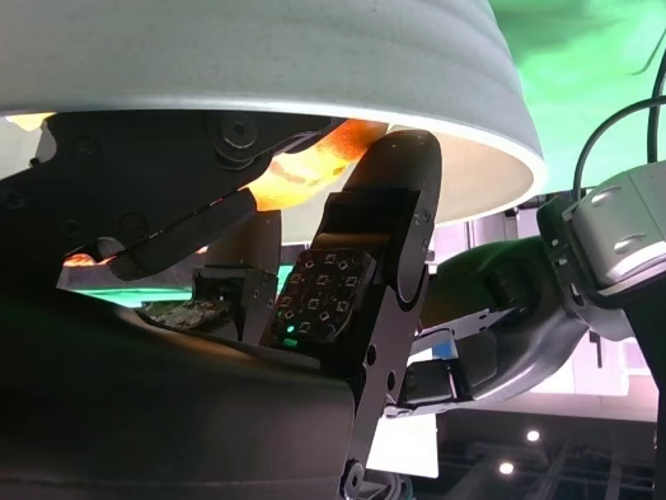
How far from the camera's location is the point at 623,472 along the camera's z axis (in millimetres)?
4395

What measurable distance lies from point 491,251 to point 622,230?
0.065m

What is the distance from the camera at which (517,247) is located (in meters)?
0.237

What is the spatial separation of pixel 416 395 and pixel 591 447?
580.7 centimetres

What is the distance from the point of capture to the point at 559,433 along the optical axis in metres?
5.228

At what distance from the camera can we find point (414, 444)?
2.482 m

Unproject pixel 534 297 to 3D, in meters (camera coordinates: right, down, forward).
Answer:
(0.093, 0.022, 0.224)

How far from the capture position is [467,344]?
23.8 cm

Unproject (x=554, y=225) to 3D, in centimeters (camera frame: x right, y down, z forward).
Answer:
(10.1, -1.1, 22.0)

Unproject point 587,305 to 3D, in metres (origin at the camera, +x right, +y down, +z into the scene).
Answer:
(0.107, 0.024, 0.203)

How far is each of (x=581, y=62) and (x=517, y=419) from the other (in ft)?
19.519

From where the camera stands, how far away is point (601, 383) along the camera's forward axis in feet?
11.485

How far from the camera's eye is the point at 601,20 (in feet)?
0.825

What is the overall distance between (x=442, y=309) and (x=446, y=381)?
38mm

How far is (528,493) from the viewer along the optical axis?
4504mm

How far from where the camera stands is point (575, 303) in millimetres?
210
